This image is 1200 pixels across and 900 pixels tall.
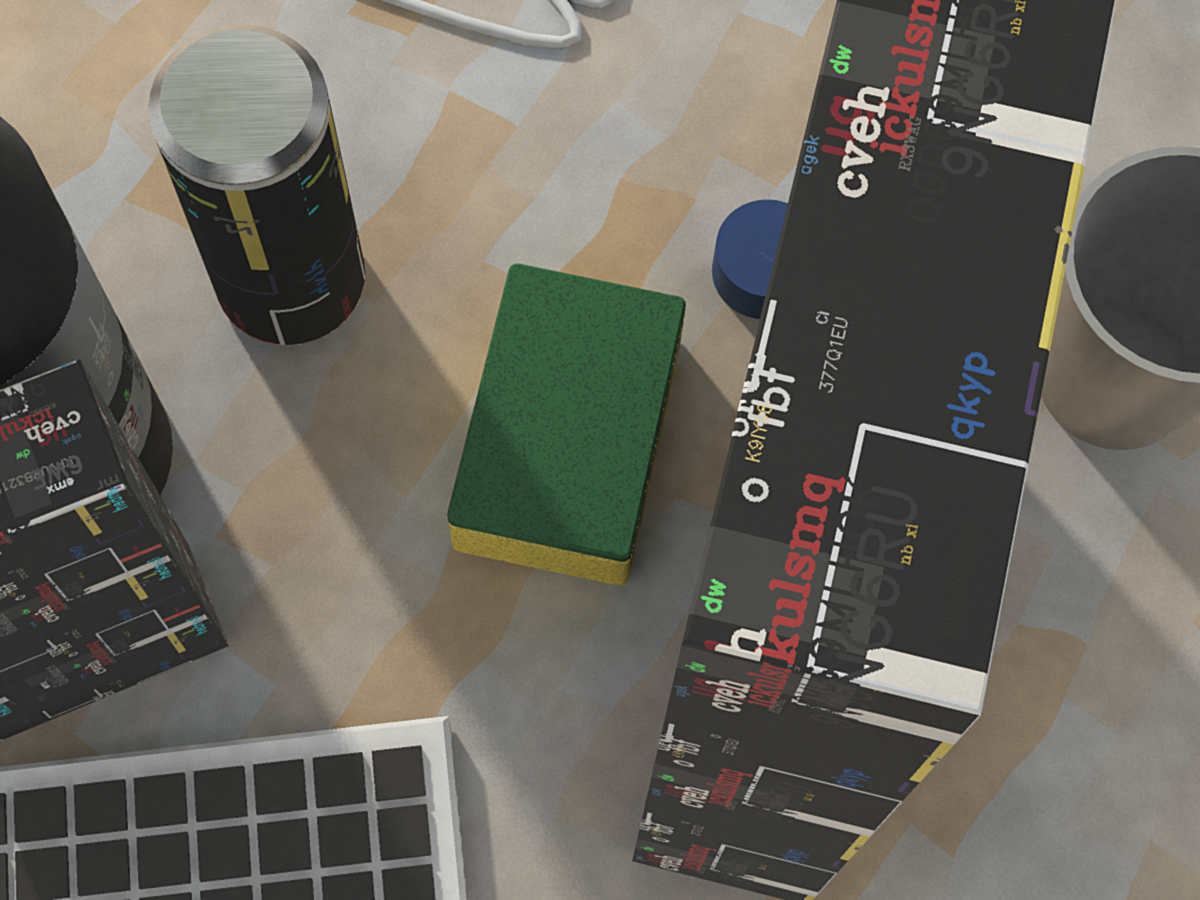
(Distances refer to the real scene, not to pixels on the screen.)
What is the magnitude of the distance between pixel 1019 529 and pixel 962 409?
1.020ft

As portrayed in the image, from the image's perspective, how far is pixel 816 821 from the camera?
533 millimetres

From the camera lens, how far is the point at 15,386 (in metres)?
0.541

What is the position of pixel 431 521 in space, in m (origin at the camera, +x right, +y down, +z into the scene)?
(-0.058, 0.024, 0.711)

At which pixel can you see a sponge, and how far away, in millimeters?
[566,424], 685 millimeters

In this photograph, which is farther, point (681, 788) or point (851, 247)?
point (681, 788)

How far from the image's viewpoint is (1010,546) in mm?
405

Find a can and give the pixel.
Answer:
(261,181)

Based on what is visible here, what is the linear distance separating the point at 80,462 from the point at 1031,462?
340mm

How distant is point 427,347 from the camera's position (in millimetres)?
732

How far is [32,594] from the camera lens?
1.884 feet

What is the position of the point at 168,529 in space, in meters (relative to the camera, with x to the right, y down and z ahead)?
(-0.130, 0.024, 0.624)

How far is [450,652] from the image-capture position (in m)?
0.696

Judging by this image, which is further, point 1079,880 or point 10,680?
point 1079,880

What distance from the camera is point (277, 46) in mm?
619

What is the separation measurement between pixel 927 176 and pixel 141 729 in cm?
36.8

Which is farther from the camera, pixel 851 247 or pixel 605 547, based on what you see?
pixel 605 547

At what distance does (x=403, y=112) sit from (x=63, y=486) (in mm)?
274

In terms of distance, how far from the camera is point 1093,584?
0.708 metres
